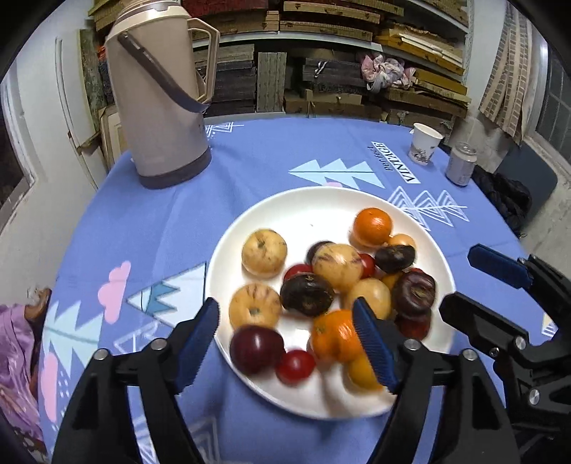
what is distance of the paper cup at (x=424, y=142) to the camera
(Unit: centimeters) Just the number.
37.5
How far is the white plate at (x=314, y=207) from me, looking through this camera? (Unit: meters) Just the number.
0.279
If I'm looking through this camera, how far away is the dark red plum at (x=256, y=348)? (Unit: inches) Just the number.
5.5
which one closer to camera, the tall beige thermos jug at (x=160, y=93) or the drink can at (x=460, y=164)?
tall beige thermos jug
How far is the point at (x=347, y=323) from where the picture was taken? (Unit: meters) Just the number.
0.153
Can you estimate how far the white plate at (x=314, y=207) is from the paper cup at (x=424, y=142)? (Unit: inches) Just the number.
13.1
